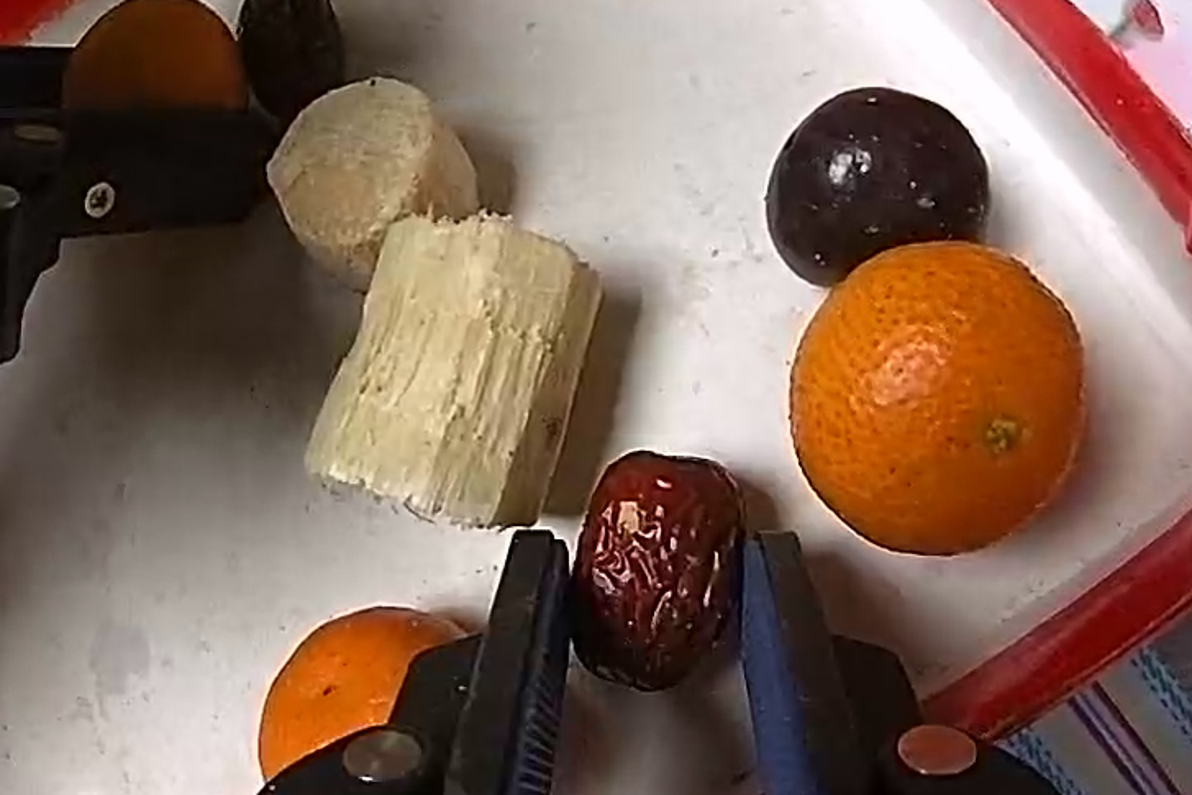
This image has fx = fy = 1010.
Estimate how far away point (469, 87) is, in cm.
16.9
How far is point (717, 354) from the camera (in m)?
0.143
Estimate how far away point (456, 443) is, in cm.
11.8
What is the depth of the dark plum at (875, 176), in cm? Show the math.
Real size ≈ 2.9 cm
Edges: (765, 212), (977, 144)
Size in the image = √((977 − 765)² + (212 − 144)²) = 223 px
Depth = focal length × real size / size in the image = 1010 × 2.9 / 223 = 13.1 cm
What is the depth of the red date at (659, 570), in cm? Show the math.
Real size ≈ 2.9 cm
Edges: (641, 690), (677, 455)
Size in the image = √((677 − 641)² + (690 − 455)²) = 238 px
Depth = focal length × real size / size in the image = 1010 × 2.9 / 238 = 12.3 cm
